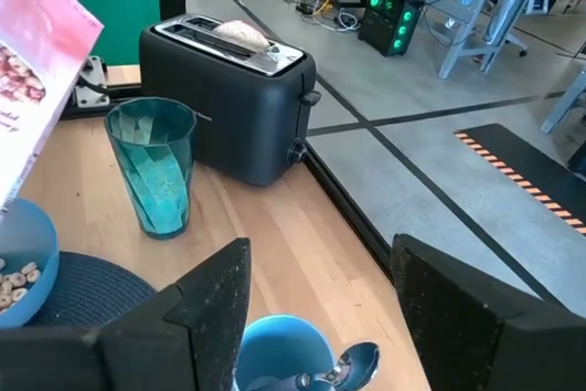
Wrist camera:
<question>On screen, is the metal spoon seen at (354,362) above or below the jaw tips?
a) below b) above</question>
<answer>a</answer>
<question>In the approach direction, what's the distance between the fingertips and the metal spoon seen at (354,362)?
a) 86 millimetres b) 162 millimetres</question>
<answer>a</answer>
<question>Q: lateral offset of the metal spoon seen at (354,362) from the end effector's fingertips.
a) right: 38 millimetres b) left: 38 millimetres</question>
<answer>a</answer>
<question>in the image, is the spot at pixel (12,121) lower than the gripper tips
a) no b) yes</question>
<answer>a</answer>
